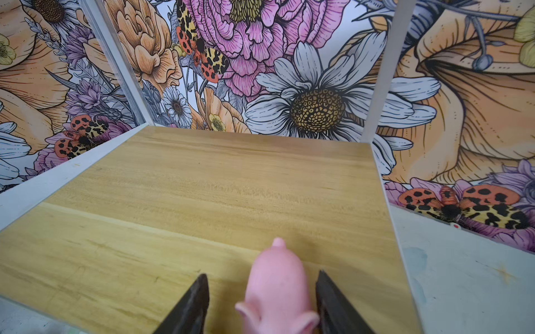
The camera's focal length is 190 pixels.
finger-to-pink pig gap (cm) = 2
